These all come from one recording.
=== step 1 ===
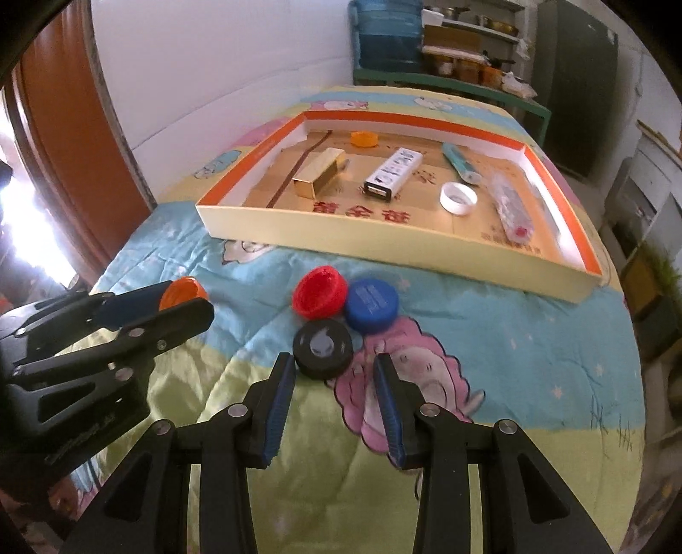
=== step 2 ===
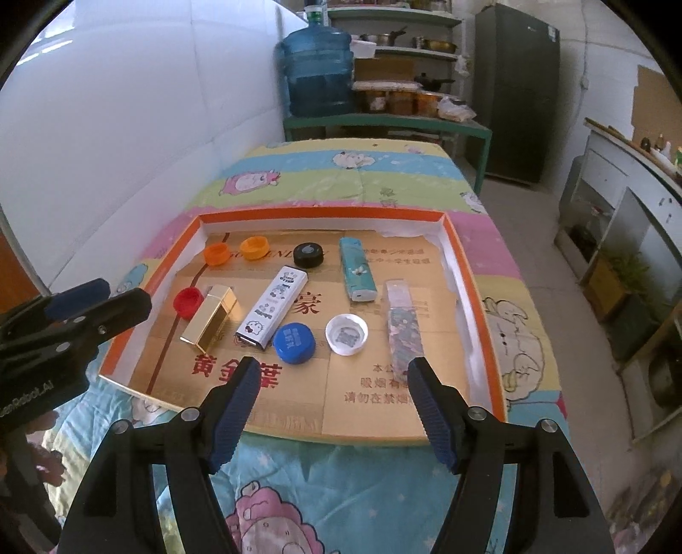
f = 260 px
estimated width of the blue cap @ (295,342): 3.0 centimetres
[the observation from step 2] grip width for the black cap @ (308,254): 3.0 centimetres
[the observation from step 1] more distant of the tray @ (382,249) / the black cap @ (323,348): The tray
